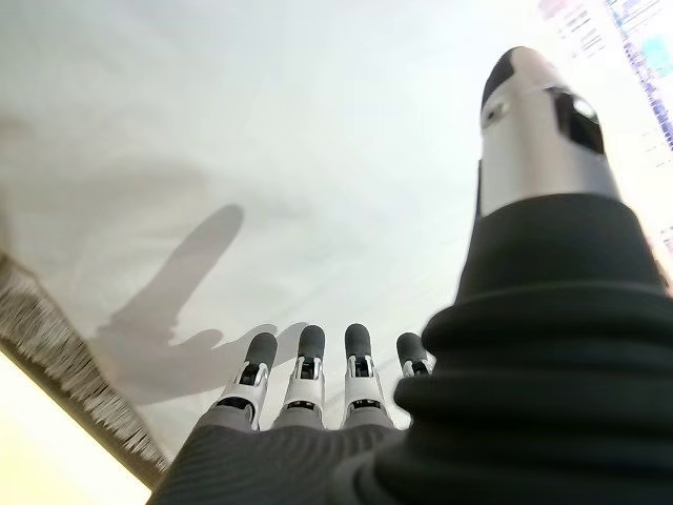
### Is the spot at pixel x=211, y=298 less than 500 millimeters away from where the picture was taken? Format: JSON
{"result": true}

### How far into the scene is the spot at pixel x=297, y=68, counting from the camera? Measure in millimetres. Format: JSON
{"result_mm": 176}

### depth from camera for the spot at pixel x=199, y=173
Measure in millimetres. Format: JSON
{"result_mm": 178}

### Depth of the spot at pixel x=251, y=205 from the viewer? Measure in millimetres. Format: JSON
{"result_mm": 190}

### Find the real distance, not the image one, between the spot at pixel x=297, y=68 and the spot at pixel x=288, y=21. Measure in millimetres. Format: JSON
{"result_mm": 22}

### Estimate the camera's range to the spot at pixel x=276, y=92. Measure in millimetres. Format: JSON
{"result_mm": 174}

